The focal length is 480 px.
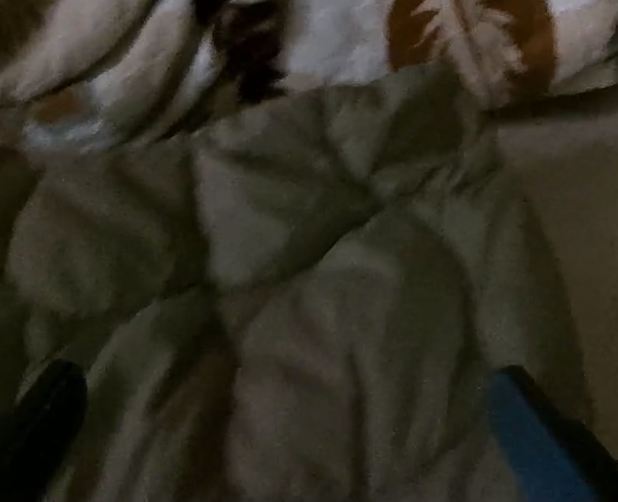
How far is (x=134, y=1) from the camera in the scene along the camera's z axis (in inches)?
9.35

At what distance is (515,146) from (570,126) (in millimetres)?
43

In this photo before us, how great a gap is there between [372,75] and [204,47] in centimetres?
10.2

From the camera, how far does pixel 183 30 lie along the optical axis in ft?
0.838

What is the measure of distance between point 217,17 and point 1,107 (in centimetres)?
15.5

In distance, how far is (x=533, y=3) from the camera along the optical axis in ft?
0.733

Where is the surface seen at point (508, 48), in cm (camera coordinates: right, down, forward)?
(11.6, -11.4, 24.2)

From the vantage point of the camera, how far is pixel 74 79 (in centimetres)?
26.4

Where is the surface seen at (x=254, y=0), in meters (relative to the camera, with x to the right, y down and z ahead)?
(-0.030, -0.145, 0.251)

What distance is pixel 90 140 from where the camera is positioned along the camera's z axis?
0.284 metres

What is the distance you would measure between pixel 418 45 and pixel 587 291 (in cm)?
16.7

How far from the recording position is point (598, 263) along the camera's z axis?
0.234 metres

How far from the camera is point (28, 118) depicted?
269 mm

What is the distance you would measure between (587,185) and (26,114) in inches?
14.19

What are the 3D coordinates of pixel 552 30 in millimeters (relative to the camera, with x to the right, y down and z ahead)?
(140, -122, 227)

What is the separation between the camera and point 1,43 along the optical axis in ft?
0.792

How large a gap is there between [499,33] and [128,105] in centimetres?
22.7

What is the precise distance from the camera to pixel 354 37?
0.257 metres
